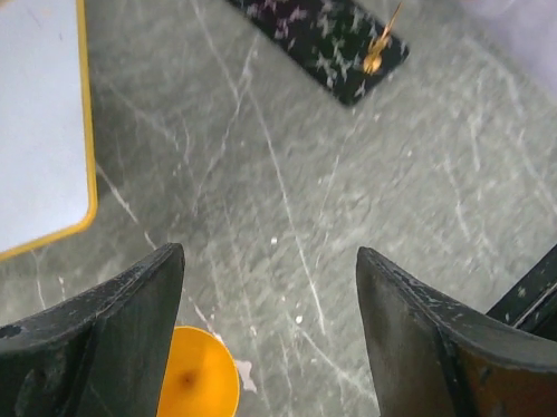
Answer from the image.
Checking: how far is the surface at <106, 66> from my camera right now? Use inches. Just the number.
22.1
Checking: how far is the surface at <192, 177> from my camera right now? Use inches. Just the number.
20.8
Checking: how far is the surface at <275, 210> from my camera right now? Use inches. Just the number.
20.9
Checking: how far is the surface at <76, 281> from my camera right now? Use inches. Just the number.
18.5
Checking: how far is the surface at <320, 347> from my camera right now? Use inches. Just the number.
19.2
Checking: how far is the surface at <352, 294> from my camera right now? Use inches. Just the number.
20.1
